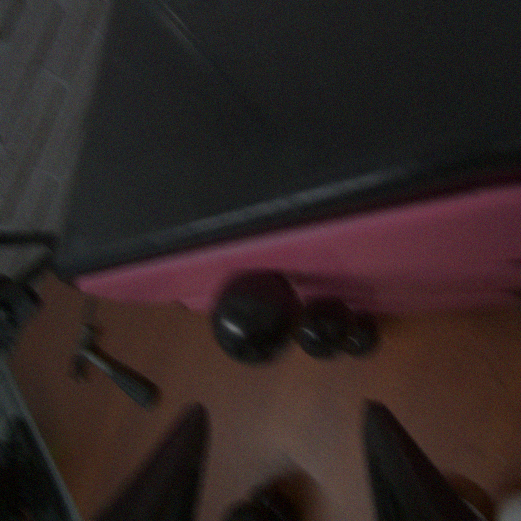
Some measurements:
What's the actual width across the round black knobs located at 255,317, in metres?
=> 0.026 m
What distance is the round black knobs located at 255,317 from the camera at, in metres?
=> 0.079 m
